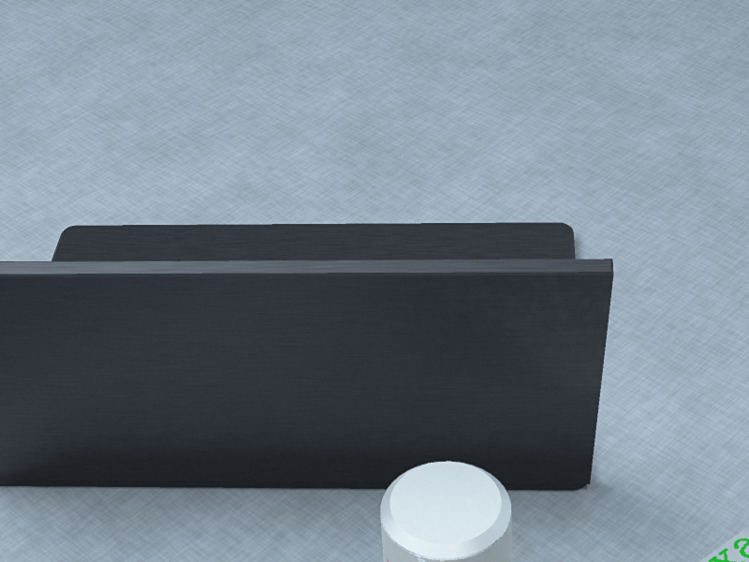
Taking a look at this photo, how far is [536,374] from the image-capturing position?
704mm

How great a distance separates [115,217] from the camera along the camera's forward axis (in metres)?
1.018

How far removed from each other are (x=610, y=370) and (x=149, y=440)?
0.880 feet

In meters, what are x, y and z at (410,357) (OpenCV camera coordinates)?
(0.016, 0.034, 0.695)

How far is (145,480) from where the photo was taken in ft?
2.688

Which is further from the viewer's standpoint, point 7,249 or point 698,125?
point 698,125

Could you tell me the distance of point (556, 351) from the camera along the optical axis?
0.686 metres

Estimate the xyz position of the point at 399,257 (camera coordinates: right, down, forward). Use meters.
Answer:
(0.015, -0.015, 0.950)

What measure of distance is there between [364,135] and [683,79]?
0.236 meters

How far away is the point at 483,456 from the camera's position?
777 mm

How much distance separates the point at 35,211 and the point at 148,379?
0.341 m

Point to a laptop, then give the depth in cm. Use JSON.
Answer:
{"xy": [301, 355], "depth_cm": 69.8}

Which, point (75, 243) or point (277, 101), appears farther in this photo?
point (277, 101)

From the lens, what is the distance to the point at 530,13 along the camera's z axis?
1.199 meters

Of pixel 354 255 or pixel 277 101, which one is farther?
pixel 277 101

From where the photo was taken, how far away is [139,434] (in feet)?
2.531

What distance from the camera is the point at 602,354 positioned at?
68.6cm

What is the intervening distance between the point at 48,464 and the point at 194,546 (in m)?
0.089
